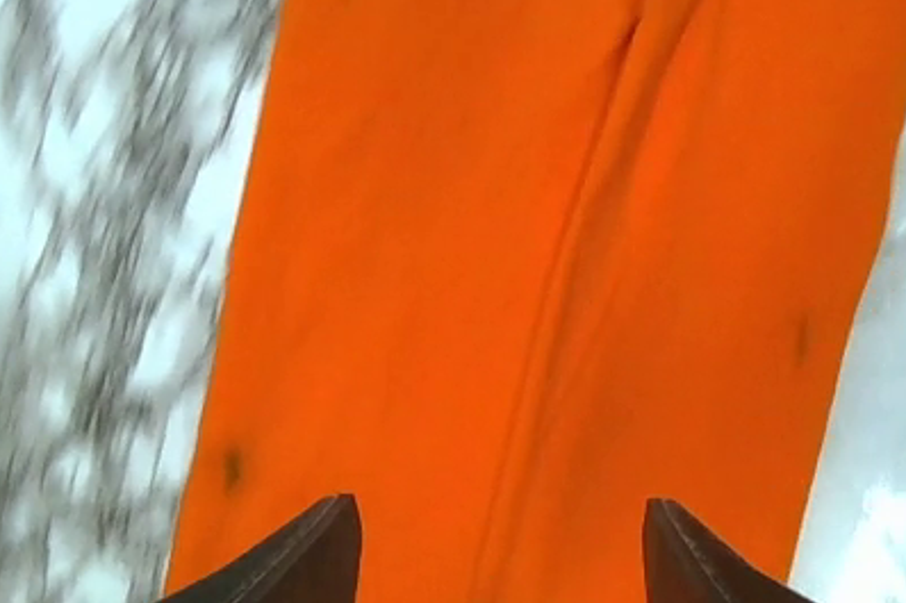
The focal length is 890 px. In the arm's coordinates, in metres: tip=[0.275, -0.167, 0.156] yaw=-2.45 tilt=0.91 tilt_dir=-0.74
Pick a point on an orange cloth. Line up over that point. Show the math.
Orange cloth: at (588, 92)
Spot straight below the gripper: (584, 478)
Error right in the image ≈ 0.002 m
Error up in the image ≈ 0.122 m
Image right, in the arm's axes = (cos(yaw), sin(yaw)) = (cos(-2.45), sin(-2.45)) = (-0.770, -0.638)
Image up, in the arm's axes = (-sin(yaw), cos(yaw)) = (0.638, -0.770)
Move = error right · image right + error up · image up = 0.002 · (-0.770, -0.638) + 0.122 · (0.638, -0.770) = (0.076, -0.095) m
Goal = tip + move = (0.275, -0.167) + (0.076, -0.095) = (0.351, -0.262) m
Distance to move = √(0.076² + (-0.095)²) = 0.122 m
Lined up before the move (within 0.02 m)? 0.122 ≥ 0.02, so no
